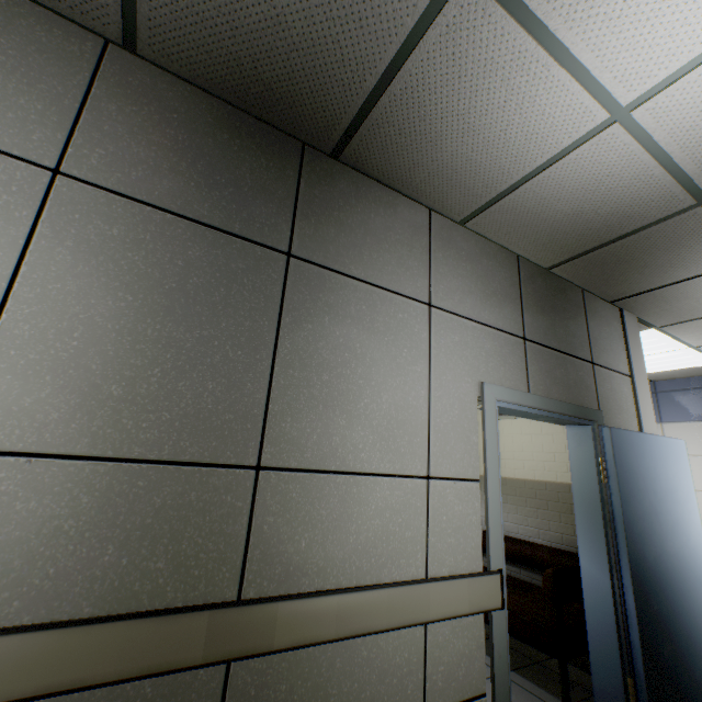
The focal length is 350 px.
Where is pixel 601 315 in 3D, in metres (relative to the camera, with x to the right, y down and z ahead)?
(2.35, -0.33, 3.29)

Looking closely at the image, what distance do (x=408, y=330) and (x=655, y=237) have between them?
1.95 m

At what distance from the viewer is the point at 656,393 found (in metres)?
5.83

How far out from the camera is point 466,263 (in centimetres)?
243

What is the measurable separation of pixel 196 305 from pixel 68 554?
0.93 m

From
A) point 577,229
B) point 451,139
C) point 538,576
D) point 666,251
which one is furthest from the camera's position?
point 538,576

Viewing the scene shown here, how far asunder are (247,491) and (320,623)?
0.59 meters

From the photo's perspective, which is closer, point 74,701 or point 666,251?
point 74,701

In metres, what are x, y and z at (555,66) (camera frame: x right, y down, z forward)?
(0.85, -1.19, 1.46)

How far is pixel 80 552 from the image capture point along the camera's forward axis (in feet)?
3.65

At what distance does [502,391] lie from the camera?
228 cm

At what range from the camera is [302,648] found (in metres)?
1.37

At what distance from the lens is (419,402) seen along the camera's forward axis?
195 cm

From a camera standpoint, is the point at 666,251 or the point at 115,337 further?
the point at 666,251

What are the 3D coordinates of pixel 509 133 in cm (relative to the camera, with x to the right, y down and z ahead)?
(80, -110, 177)

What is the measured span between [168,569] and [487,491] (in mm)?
1625

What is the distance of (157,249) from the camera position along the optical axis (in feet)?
4.69

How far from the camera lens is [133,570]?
1.17 m

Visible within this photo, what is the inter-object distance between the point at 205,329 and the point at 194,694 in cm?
127

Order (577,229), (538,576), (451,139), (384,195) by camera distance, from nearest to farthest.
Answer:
(451,139), (384,195), (577,229), (538,576)

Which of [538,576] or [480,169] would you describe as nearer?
[480,169]

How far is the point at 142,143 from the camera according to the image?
1492mm

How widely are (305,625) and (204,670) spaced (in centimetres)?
36
